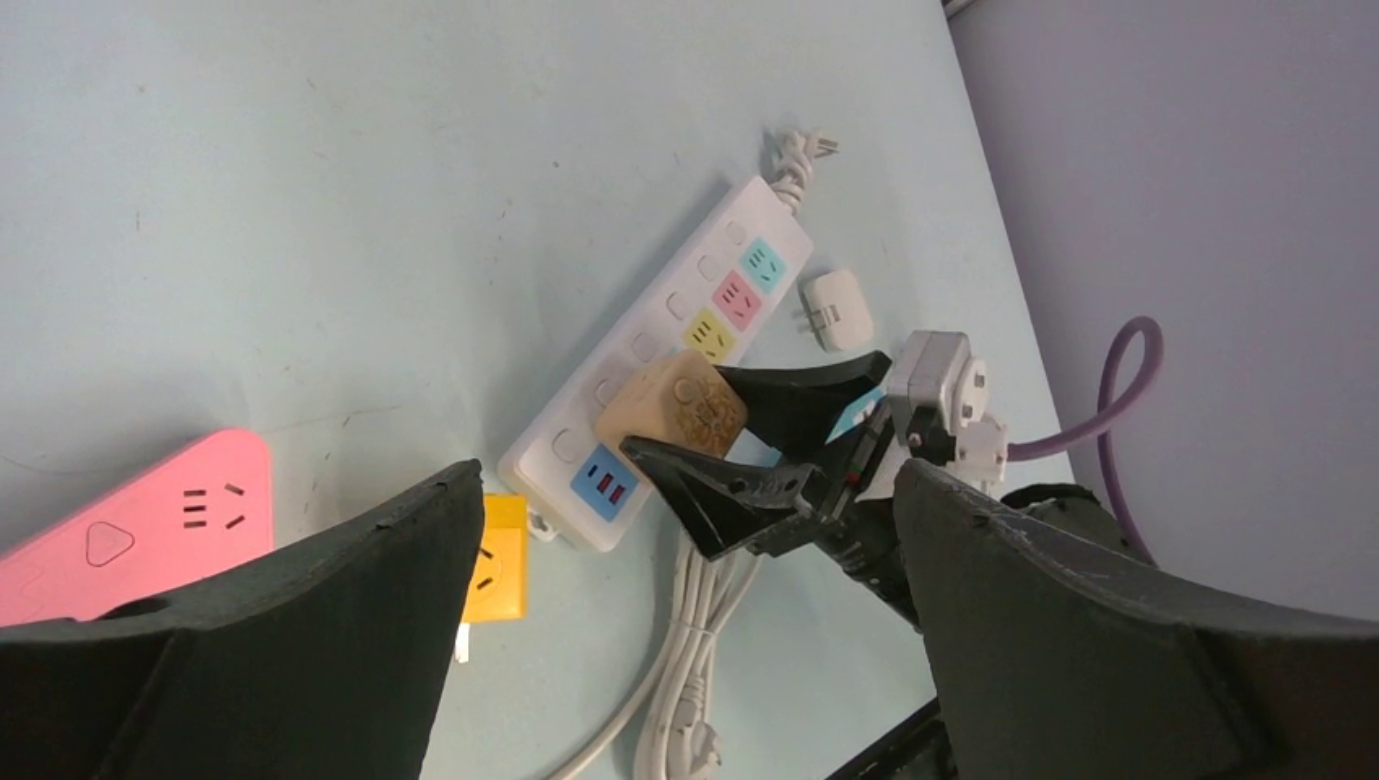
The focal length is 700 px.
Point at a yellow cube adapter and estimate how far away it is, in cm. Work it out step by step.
Pixel: (495, 602)
Endpoints: (493, 620), (501, 496)
Apparent size = sqrt((501 - 493)**2 + (620 - 496)**2) = 124 px
True size ~ 5.7 cm
Depth = focal length * true size / apparent size = 700 * 5.7 / 124 = 32.2 cm
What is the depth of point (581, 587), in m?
0.41
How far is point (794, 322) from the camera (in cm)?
56.7
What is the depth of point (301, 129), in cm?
36.9
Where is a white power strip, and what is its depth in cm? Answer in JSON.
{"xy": [701, 309], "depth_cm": 47.1}
